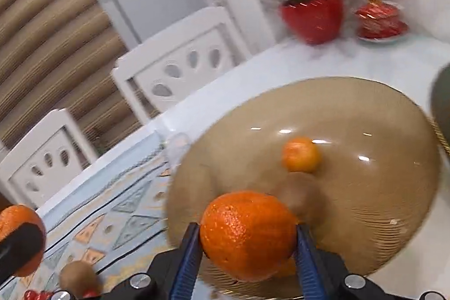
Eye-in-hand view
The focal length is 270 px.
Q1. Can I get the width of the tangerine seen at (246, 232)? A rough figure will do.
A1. 4 cm

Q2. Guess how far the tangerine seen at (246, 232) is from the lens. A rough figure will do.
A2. 10 cm

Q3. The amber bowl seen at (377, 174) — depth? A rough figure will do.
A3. 26 cm

